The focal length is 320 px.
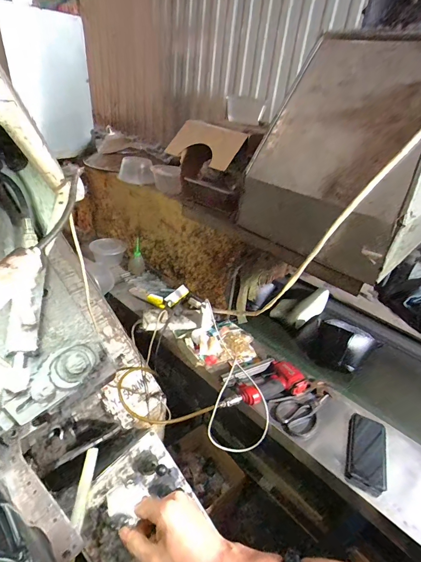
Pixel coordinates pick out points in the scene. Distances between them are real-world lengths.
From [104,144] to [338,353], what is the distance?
1237mm

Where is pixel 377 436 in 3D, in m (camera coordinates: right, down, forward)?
(0.412, 0.384, 0.781)

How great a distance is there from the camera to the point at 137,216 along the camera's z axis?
127.3 centimetres

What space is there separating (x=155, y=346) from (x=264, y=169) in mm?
647

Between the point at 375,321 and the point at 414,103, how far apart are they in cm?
76.6

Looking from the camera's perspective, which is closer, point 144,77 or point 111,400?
point 111,400

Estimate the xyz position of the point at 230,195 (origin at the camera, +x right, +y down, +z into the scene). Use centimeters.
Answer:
(6.0, -26.4, 97.7)

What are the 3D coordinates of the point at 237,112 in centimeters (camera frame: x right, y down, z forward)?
(13.1, -82.5, 155.2)

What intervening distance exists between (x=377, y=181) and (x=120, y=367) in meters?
0.86

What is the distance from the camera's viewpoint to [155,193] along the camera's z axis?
3.828 ft

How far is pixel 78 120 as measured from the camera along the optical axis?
1.38 meters

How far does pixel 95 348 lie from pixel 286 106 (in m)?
0.73

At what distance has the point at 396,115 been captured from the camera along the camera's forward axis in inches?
27.31

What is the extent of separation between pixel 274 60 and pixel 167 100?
0.78 metres

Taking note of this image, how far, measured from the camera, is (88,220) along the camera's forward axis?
1646mm

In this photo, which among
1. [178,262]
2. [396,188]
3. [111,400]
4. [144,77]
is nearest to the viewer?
[396,188]

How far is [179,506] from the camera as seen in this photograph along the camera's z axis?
0.39 metres

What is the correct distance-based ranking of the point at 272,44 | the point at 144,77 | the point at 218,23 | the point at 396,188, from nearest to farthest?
the point at 396,188 < the point at 272,44 < the point at 218,23 < the point at 144,77

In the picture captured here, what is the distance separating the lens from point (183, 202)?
1.10 m

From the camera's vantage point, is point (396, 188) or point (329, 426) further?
point (329, 426)

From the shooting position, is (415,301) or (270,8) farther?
(270,8)

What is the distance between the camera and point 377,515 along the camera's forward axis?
650 millimetres

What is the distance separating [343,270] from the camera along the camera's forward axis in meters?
0.79
